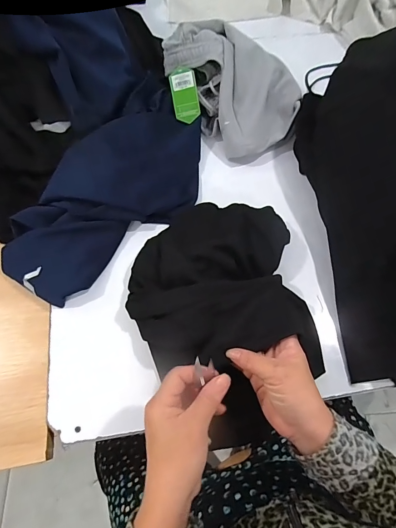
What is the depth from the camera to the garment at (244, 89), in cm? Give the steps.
Opposite edges: (184, 22), (273, 145)
Real size across the view: about 29.9 cm
Size in pixels = sqrt((273 - 184)^2 + (145 - 22)^2) = 152 px
Focal length: about 320 px
Depth = focal length * real size / size in pixels = 320 * 29.9 / 152 = 62.9 cm
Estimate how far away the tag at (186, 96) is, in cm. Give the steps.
Opposite edges: (180, 69), (190, 124)
Real size across the view: about 10.8 cm
Size in pixels = sqrt((190 - 180)^2 + (124 - 69)^2) = 56 px
Depth = focal length * real size / size in pixels = 320 * 10.8 / 56 = 61.7 cm
